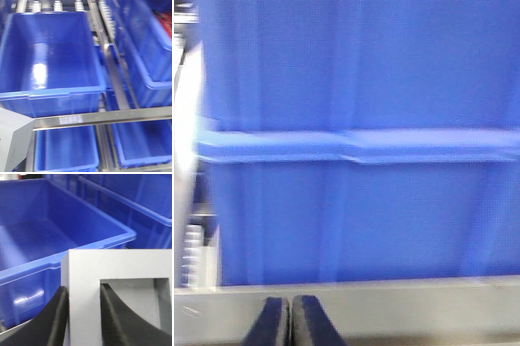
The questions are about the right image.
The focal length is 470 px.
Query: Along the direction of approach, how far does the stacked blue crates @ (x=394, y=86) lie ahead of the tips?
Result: 27.2 cm.
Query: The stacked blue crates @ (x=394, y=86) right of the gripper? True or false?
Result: True.
